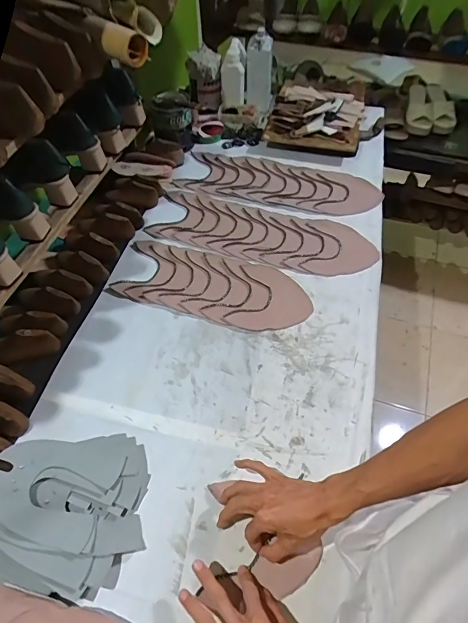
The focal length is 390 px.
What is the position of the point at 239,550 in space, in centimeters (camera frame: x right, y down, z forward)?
(0.7, 34.5, 56.8)

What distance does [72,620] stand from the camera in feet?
1.675

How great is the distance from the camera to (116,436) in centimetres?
63.4

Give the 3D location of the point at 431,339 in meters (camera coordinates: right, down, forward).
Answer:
(0.831, 0.117, 1.657)

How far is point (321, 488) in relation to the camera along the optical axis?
0.509 m

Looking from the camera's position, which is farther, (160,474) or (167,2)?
(167,2)

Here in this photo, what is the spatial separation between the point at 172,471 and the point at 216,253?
1.553 feet

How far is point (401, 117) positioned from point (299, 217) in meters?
0.714

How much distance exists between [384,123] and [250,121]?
0.493 meters

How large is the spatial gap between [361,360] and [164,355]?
1.217ft

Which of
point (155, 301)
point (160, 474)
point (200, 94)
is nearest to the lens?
point (160, 474)

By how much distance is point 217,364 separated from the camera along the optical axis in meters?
0.739

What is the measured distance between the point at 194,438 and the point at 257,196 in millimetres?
628

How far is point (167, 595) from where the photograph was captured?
1.771ft

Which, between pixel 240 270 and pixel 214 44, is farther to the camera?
pixel 214 44

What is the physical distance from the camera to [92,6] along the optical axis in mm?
758

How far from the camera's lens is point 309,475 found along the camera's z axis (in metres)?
0.621

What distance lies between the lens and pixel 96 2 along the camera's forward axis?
750mm

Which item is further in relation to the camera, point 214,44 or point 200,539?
point 214,44

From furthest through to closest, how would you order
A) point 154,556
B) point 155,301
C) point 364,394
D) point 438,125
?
point 438,125, point 155,301, point 364,394, point 154,556

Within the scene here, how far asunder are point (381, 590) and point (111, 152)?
38.16 inches

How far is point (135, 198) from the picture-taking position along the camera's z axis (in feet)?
3.226

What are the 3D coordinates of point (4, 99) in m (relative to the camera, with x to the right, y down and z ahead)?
(-0.361, -0.334, 0.621)
